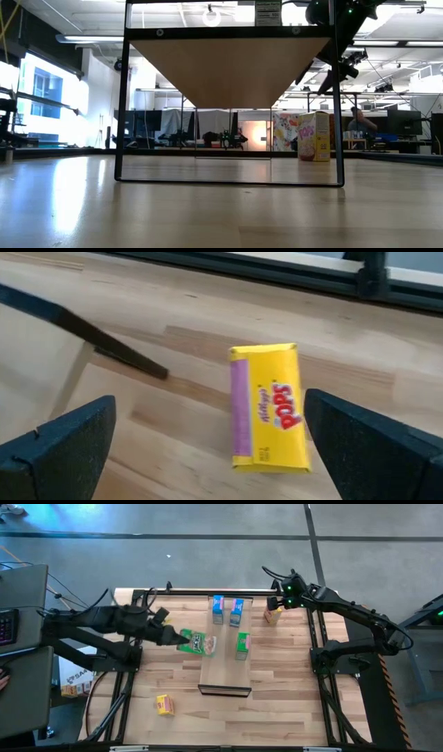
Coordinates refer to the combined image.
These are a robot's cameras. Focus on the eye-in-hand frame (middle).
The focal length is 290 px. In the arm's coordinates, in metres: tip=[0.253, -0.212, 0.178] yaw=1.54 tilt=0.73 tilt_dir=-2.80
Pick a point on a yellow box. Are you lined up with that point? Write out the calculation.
Yellow box: at (268, 418)
Spot straight below the gripper: (234, 417)
Offset right in the picture ≈ 0.019 m
Offset up in the picture ≈ -0.001 m
Picture right, in the arm's axes = (cos(yaw), sin(yaw)) = (cos(1.54), sin(1.54)) = (0.031, 1.000)
Picture up, in the arm's axes = (-sin(yaw), cos(yaw)) = (-1.000, 0.031)
Move = offset right × picture right + offset up × picture up = 0.019 × (0.031, 1.000) + (-0.001) × (-1.000, 0.031) = (0.002, 0.019) m
Target = tip + move = (0.253, -0.212) + (0.002, 0.019) = (0.255, -0.193) m
Distance to move = √(0.002² + 0.019²) = 0.019 m
Lined up (within 0.02 m)? 0.019 < 0.02, so yes
